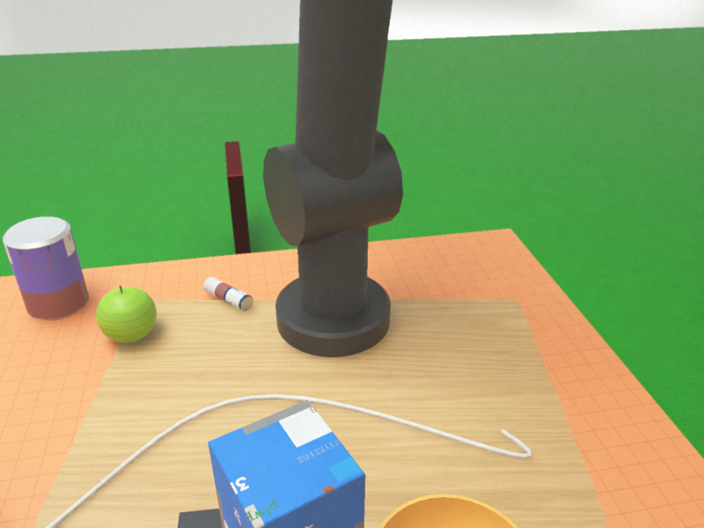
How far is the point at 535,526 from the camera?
0.54 metres

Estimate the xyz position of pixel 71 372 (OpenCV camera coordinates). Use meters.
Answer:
(-0.311, 0.121, 0.696)

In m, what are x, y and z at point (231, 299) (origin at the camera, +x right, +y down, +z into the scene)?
(-0.153, 0.045, 0.790)

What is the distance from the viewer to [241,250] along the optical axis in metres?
2.08

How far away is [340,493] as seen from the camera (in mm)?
354

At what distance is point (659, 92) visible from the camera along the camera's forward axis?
3.83 m

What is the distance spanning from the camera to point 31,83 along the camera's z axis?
3.94m

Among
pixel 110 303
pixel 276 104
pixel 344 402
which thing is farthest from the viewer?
pixel 276 104

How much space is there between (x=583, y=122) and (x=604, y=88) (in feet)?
2.31

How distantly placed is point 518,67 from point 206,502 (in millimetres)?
4261

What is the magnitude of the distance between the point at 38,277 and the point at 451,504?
535 millimetres

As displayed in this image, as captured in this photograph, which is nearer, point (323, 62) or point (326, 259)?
point (323, 62)

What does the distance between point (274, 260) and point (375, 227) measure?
4.941ft

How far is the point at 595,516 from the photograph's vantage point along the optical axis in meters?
0.55

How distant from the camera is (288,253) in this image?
0.91 m

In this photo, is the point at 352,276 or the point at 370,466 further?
the point at 352,276

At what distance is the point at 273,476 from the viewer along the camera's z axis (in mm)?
356
